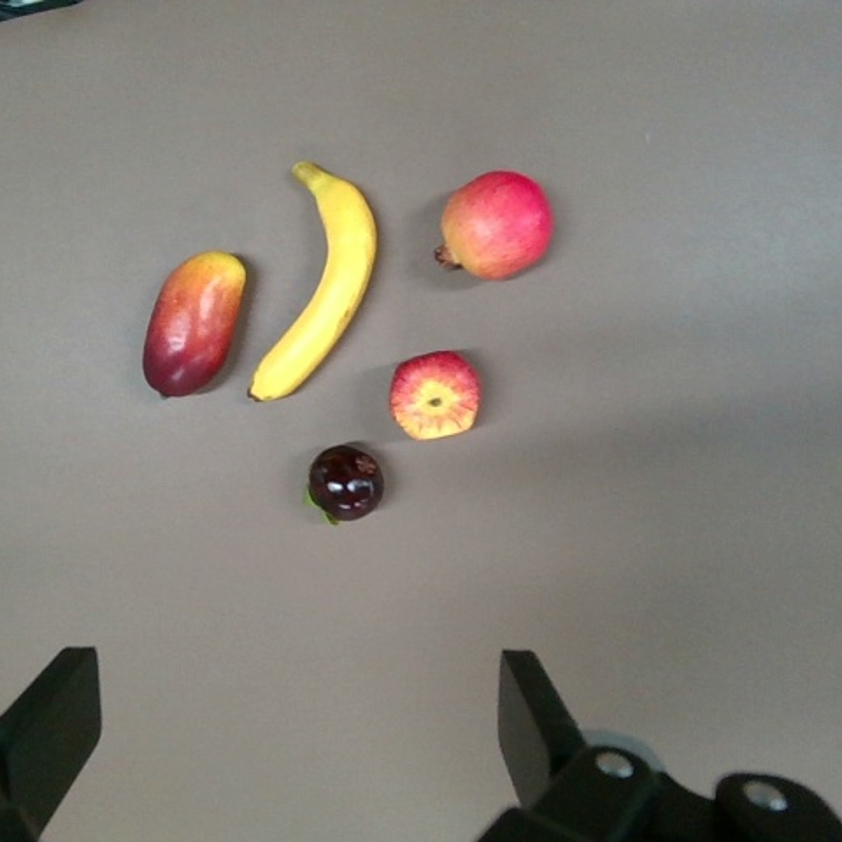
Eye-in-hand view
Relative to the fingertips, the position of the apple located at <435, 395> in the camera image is higher.
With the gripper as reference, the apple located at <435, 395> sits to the right.
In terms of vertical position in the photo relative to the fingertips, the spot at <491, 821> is further down.
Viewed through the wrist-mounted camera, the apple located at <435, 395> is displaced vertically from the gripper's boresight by 5.7 centimeters up.
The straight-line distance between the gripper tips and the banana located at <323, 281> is 39.9 centimeters.
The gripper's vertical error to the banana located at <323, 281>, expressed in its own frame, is 14.3 centimeters up.
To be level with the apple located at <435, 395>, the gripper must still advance 33.8 centimeters.
